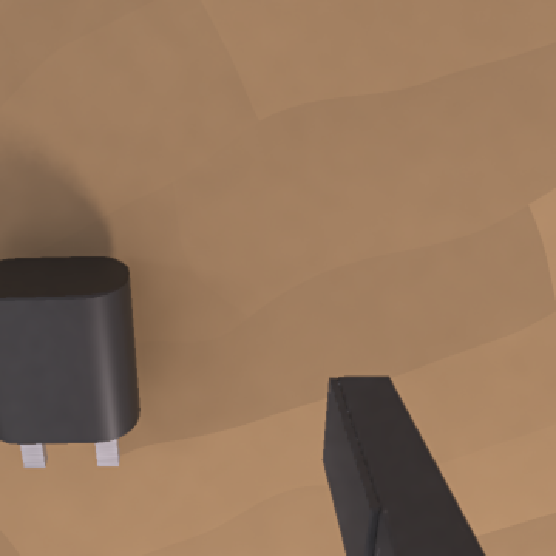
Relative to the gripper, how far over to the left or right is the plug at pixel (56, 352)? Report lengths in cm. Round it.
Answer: 3 centimeters to the left
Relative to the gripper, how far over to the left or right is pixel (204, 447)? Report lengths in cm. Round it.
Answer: 1 centimeter to the right
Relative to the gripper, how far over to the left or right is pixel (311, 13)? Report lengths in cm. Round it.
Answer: 4 centimeters to the right
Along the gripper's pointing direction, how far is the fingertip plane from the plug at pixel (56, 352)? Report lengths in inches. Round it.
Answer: roughly 2 inches
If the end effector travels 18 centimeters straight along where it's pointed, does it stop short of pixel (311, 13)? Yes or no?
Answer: no
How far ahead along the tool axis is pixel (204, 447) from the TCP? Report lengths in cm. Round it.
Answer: roughly 7 centimeters
